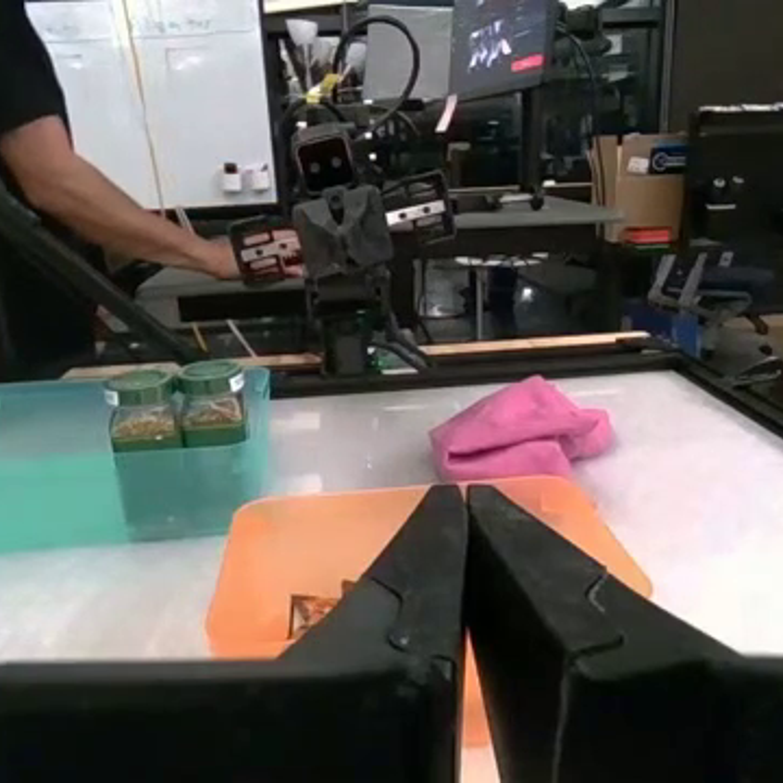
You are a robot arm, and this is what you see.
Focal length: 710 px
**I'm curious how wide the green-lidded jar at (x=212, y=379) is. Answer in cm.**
3.7

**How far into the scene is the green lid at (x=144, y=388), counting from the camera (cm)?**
46.0

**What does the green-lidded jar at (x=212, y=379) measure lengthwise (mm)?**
58

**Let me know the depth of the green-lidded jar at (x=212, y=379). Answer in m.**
0.475

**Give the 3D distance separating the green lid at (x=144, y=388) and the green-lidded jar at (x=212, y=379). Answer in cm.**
4.3

